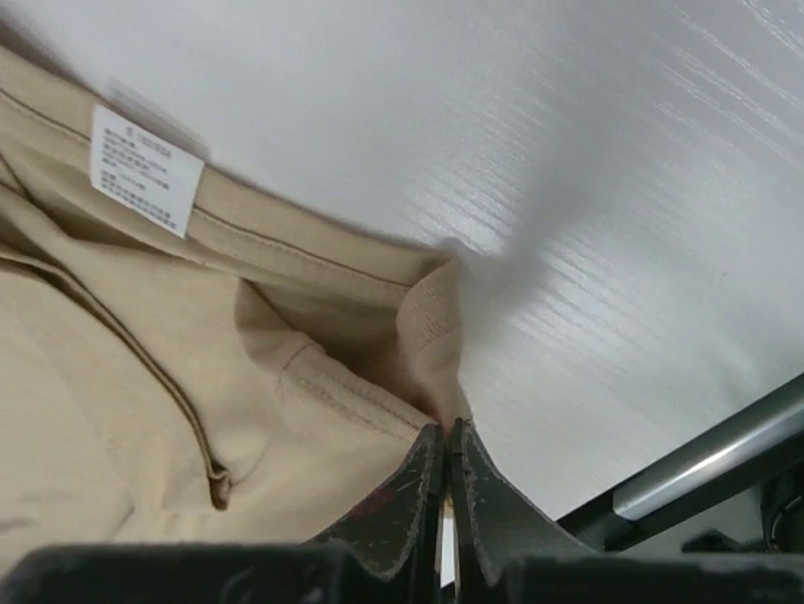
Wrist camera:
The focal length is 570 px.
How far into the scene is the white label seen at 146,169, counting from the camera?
about 6.4 inches
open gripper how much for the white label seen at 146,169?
about 1.3 inches
